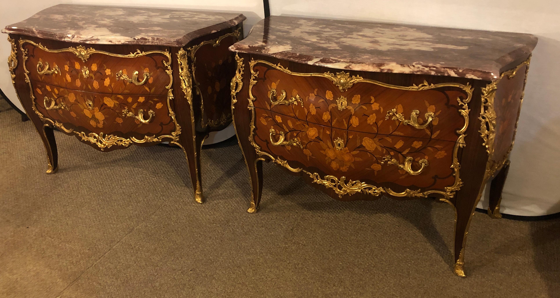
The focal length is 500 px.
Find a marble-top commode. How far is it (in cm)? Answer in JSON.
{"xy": [388, 47], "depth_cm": 217.5}
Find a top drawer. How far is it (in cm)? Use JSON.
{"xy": [362, 102], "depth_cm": 212.1}
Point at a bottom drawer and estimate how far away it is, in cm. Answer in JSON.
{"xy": [356, 152], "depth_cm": 224.3}
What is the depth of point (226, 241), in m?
2.684
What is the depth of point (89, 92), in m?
2.647
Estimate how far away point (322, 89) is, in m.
2.179
